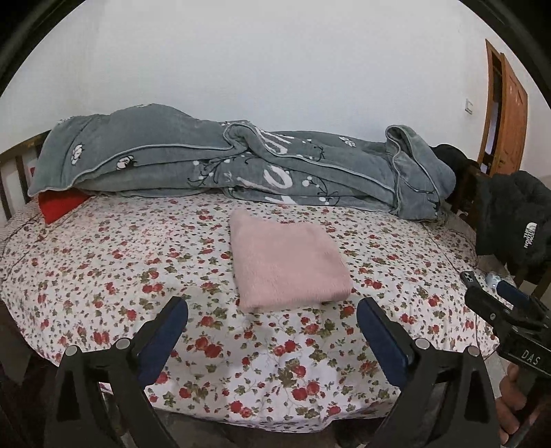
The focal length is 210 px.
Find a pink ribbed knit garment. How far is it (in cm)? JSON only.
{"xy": [284, 265], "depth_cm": 35.7}
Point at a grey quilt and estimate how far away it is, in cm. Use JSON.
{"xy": [152, 150], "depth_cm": 53.1}
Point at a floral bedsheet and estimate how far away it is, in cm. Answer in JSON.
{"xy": [301, 372], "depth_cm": 25.7}
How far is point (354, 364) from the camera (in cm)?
26.8
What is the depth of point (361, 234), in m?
0.56
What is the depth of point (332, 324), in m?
0.31
